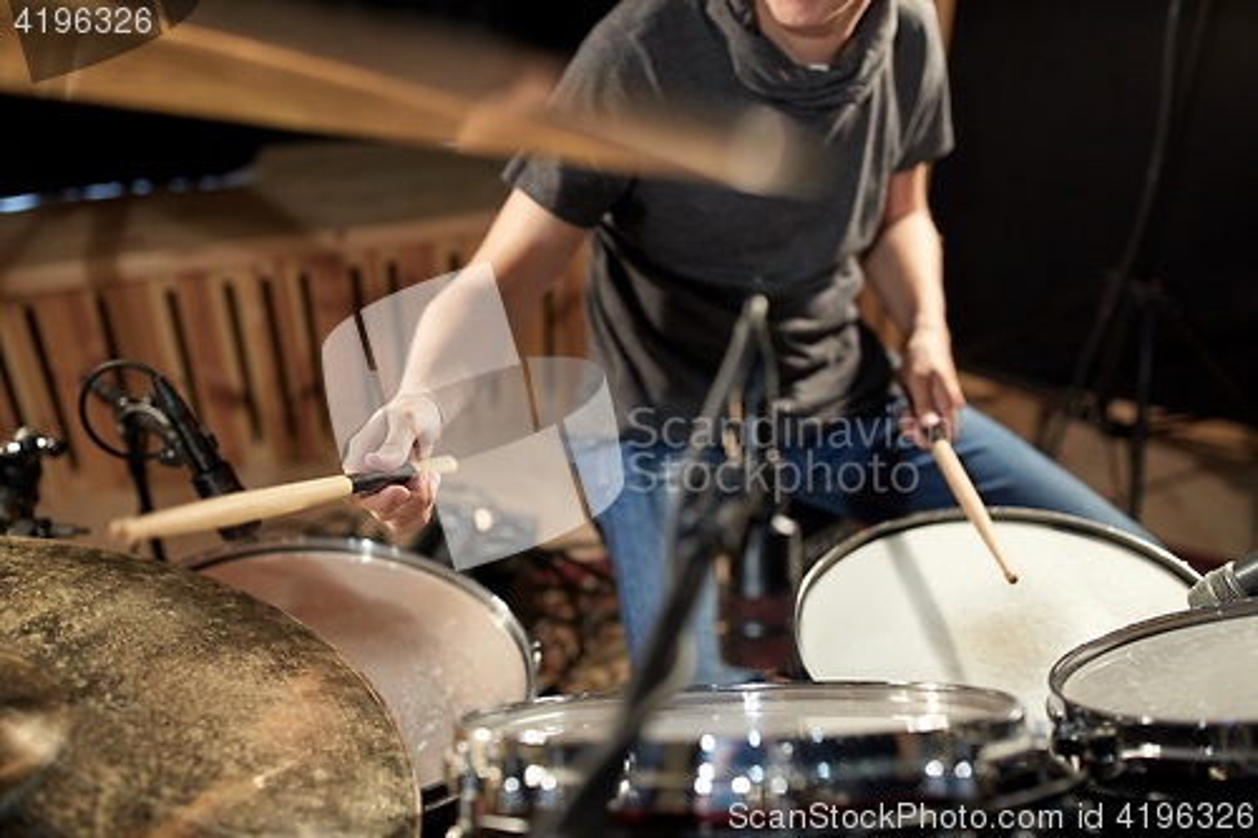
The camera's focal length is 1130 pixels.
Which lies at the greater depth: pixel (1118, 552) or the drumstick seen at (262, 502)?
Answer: pixel (1118, 552)
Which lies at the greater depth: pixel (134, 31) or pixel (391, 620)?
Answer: pixel (391, 620)
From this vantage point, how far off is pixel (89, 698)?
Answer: approximately 105.8cm
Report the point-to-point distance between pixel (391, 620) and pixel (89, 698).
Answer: approximately 52.5cm
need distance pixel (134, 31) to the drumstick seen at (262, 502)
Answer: approximately 49.6cm
